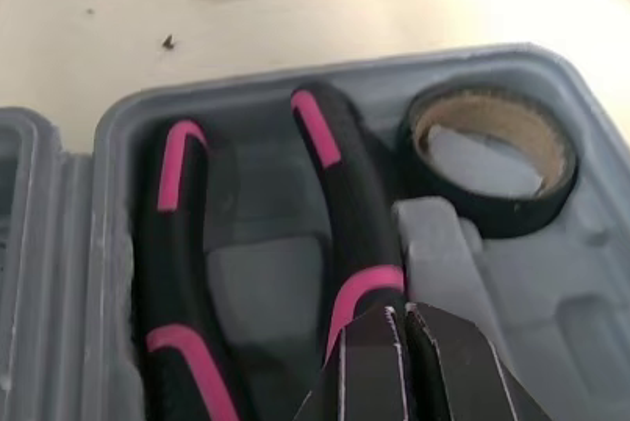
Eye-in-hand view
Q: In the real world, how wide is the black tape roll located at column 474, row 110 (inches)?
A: approximately 1.5 in
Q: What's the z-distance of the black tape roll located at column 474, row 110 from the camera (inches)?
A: approximately 6.0 in
